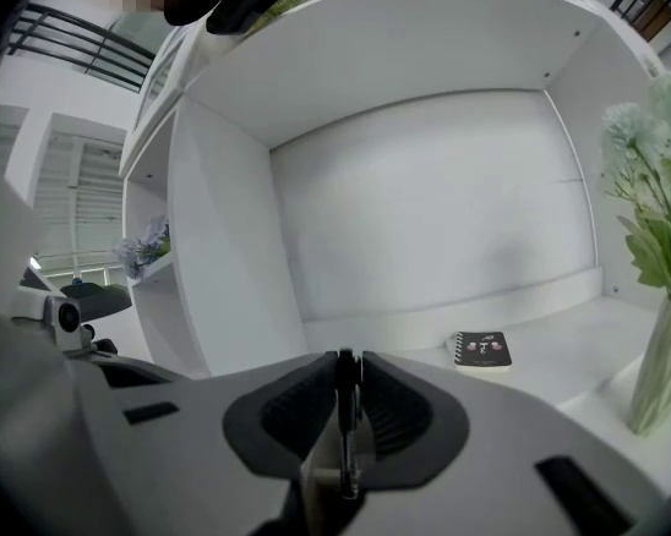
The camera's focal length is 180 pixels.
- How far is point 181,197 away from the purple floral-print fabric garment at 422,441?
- No purple floral-print fabric garment in this image.
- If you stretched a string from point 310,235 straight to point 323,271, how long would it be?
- Approx. 8.3 centimetres.
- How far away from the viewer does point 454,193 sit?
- Approx. 28.9 centimetres.
